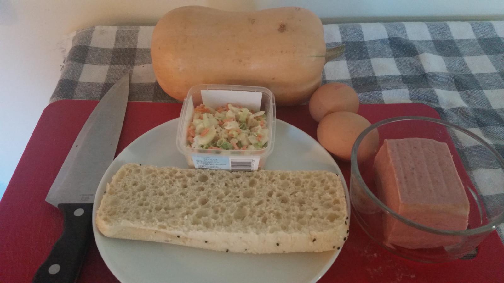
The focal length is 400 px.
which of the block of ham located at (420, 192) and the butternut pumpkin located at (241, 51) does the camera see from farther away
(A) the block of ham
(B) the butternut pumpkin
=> B
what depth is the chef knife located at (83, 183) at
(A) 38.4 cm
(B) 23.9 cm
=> A
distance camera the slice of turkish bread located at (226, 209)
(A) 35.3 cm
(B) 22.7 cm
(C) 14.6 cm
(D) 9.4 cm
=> A
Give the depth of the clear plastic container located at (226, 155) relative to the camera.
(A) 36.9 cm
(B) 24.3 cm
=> A
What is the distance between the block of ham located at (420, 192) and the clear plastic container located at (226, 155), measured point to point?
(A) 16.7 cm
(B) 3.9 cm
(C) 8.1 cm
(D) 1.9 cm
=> A
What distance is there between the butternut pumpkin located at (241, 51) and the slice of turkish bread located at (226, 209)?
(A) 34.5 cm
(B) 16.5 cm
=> B
